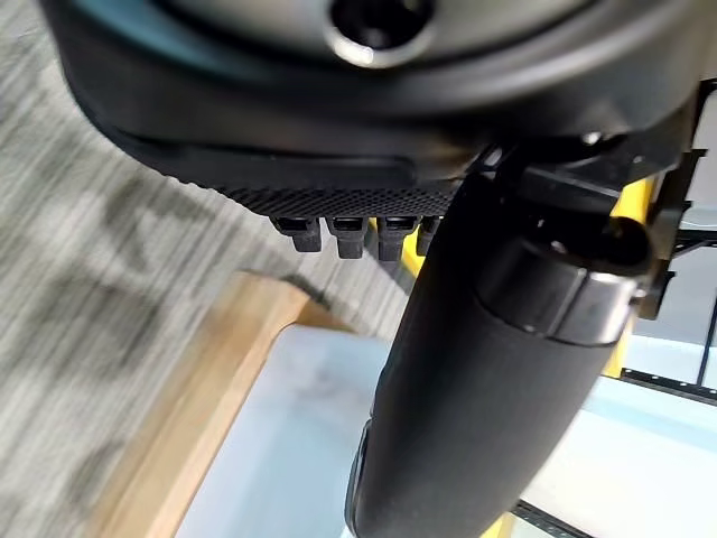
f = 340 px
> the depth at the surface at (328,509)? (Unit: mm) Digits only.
337
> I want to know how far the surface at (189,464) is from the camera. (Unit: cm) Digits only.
46.8
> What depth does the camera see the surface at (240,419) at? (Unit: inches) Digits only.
18.9
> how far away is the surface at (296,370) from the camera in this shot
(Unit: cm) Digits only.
46.0
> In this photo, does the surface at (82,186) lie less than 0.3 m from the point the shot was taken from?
no
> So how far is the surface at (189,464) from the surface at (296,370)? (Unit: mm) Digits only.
196
